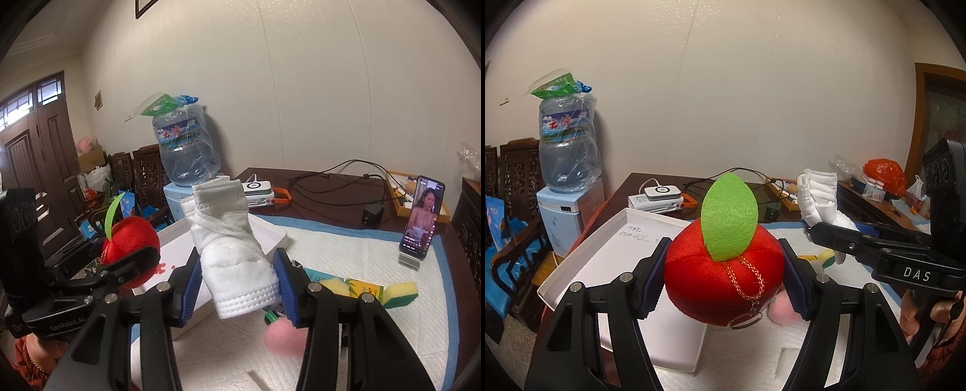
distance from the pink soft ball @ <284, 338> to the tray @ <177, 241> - 35.7 cm
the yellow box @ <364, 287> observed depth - 22.0 cm
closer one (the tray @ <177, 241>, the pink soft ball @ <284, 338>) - The pink soft ball
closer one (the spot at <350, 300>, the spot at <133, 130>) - The spot at <350, 300>
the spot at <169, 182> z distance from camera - 117.9 cm
